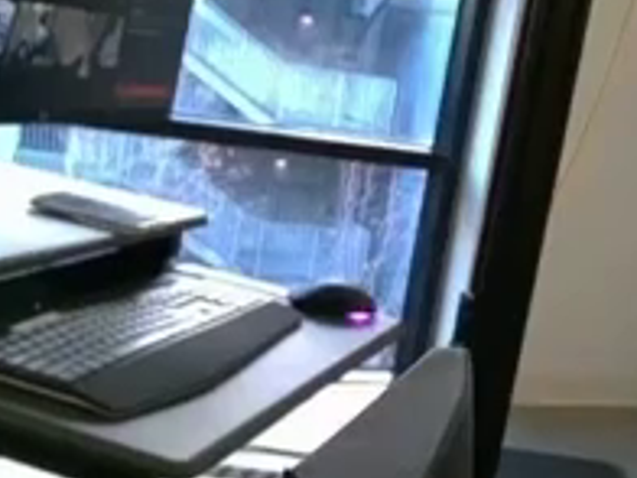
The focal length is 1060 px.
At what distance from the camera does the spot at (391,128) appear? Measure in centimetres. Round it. 378 centimetres
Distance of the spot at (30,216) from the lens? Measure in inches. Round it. 55 inches
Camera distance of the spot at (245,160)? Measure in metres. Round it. 3.67 metres
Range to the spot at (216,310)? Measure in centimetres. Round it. 133 centimetres
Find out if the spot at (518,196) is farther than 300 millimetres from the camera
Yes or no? yes
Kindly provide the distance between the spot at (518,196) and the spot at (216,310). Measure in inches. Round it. 28 inches
